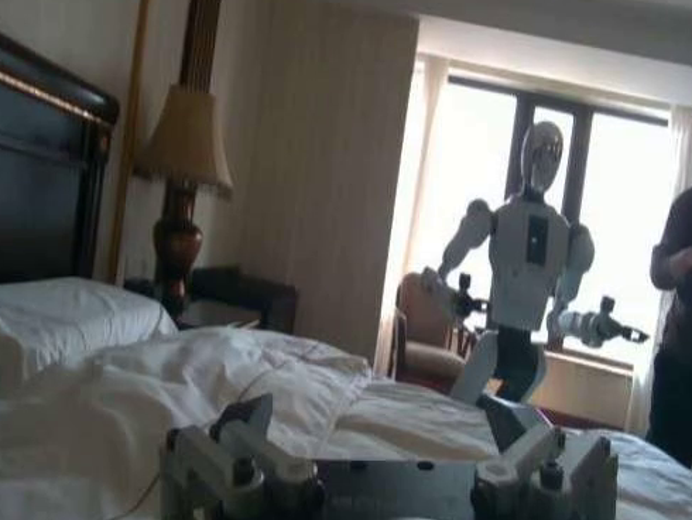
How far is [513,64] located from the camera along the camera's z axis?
12.648 ft

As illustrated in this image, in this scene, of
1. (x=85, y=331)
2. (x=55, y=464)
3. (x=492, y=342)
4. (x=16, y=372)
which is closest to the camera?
(x=55, y=464)

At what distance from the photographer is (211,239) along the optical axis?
3017mm

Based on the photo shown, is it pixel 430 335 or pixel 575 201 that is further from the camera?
pixel 575 201

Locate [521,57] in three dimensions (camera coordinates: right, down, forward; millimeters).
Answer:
(1441, -1244, 3693)

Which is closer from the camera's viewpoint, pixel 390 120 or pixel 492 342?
pixel 492 342

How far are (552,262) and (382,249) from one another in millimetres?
1806

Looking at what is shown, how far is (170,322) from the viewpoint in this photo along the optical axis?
1.548 meters

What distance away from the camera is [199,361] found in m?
1.029

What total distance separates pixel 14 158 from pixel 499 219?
167.3 cm

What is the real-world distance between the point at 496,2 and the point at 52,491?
3483mm

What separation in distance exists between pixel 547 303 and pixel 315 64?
2405 millimetres

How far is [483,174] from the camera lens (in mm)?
4530

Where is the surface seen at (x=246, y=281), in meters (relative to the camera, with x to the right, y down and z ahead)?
(-0.682, 0.112, 3.191)

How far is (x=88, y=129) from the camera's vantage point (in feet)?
5.535

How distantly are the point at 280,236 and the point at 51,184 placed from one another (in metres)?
2.016

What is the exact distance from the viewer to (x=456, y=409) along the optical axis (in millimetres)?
1472

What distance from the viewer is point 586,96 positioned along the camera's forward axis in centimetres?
444.1

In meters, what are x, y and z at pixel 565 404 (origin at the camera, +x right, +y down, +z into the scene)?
(2.044, 1.007, 4.197)

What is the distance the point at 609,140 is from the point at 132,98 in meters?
4.354

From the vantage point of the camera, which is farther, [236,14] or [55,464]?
[236,14]

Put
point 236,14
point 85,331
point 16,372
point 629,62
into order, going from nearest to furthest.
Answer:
point 16,372
point 85,331
point 236,14
point 629,62

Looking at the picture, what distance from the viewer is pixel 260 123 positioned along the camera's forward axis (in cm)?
355.0
